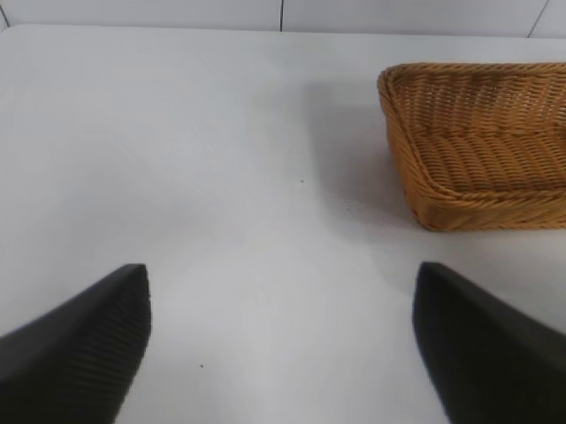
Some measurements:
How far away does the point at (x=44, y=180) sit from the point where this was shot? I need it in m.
Approximately 0.468 m
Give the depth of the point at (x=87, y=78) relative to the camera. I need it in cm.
Approximately 58.0 cm
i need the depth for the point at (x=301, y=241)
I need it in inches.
Approximately 17.3 in
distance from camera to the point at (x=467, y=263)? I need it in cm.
Approximately 43.4 cm
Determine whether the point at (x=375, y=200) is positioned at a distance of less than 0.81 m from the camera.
Yes
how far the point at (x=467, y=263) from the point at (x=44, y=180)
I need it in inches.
Approximately 16.8 in
